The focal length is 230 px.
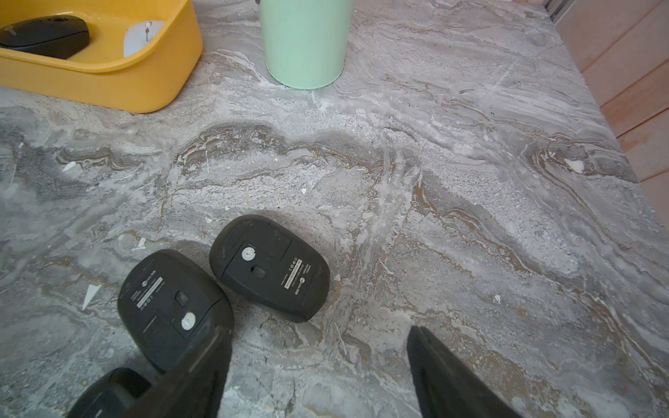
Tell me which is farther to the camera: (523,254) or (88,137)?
(88,137)

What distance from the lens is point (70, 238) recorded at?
0.215 metres

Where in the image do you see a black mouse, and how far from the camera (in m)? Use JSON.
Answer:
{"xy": [170, 301], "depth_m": 0.168}

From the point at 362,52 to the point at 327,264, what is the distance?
0.296 m

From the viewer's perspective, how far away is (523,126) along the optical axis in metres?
0.297

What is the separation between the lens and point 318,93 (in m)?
0.301

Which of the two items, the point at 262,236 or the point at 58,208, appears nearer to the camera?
the point at 262,236

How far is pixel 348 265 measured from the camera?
217 mm

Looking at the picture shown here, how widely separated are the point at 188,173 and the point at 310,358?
8.07 inches

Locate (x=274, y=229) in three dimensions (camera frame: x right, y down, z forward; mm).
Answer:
(-40, 19, 197)

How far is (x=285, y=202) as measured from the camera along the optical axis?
239mm

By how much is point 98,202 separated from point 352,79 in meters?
0.315

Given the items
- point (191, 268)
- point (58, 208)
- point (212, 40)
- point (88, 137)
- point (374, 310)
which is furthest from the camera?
point (212, 40)

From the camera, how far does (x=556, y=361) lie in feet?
0.638

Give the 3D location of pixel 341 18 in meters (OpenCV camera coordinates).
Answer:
(0.023, -0.188, 0.250)

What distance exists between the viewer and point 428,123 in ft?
0.953

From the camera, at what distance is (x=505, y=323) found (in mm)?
204

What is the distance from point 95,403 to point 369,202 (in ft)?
0.815
